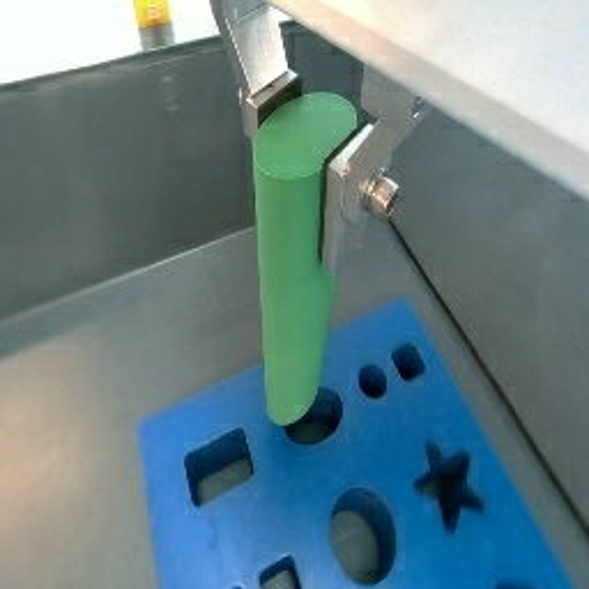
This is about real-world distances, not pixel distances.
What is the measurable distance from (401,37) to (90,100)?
304 mm

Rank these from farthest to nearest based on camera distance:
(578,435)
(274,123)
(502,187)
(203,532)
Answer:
(502,187) → (578,435) → (203,532) → (274,123)

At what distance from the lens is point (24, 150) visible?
293 millimetres

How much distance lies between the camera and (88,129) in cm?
30.7

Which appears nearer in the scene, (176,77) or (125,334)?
(176,77)

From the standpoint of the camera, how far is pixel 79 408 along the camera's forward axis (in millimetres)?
311

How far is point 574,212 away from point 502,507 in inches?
7.72

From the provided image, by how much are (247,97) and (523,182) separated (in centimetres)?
31.0

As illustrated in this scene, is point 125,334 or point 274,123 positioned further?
point 125,334

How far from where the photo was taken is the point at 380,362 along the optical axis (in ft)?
0.93

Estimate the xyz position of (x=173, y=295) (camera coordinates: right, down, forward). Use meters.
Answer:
(-0.118, 0.001, 0.370)

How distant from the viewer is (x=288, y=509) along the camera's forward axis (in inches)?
9.13

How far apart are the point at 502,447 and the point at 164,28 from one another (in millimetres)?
426

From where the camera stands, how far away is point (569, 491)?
0.929ft

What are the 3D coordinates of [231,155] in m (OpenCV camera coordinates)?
(-0.058, -0.107, 0.369)

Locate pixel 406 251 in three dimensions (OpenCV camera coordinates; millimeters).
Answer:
(134, -36, 408)

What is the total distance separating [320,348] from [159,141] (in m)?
0.24

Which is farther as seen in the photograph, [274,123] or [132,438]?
[132,438]

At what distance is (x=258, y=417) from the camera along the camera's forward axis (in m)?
0.26

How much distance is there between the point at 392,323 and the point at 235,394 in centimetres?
13.6

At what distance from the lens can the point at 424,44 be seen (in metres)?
0.07

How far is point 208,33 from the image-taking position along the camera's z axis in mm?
329

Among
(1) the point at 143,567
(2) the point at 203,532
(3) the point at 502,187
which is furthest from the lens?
(3) the point at 502,187
